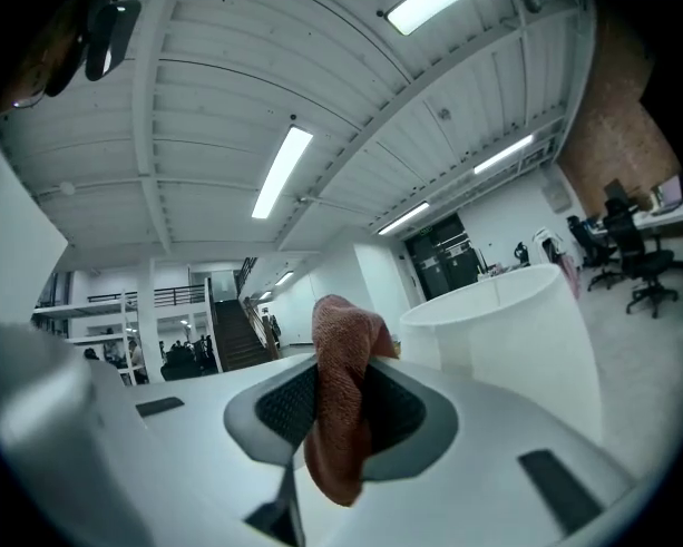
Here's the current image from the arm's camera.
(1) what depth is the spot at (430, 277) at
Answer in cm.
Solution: Roughly 449.6 cm
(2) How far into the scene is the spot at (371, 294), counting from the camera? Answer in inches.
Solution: Roughly 133.1 in
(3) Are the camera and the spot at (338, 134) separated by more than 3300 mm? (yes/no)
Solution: No
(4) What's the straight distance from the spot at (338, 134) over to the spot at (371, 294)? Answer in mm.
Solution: Roughly 2770 mm
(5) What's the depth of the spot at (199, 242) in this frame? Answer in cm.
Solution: Roughly 249.9 cm
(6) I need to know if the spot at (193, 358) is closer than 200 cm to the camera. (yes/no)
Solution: No
